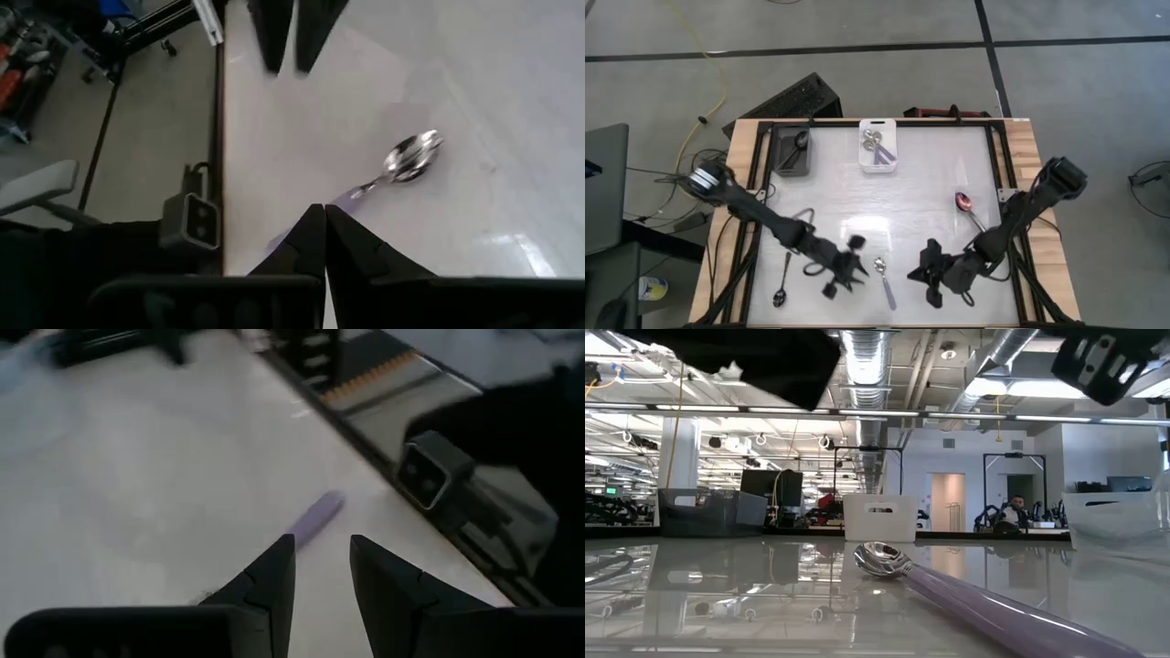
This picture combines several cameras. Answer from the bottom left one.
From the end effector fingertips to the purple handle @ (315, 515) it is 132 millimeters.
